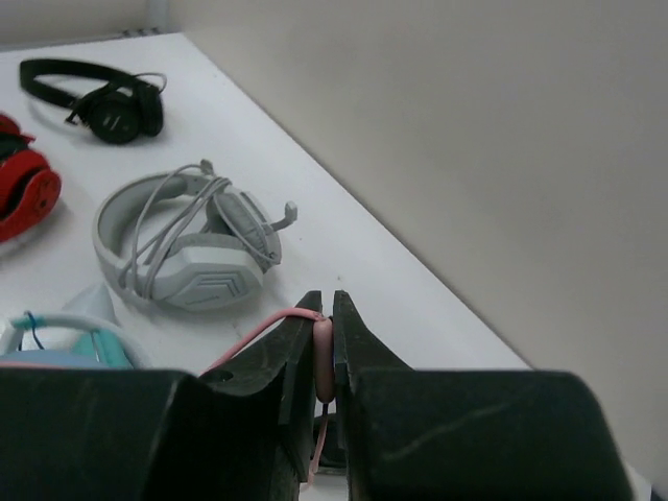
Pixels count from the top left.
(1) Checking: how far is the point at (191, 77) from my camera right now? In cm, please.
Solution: 71.9 centimetres
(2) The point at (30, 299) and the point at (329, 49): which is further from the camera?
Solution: the point at (329, 49)
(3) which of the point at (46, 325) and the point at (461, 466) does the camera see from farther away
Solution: the point at (46, 325)
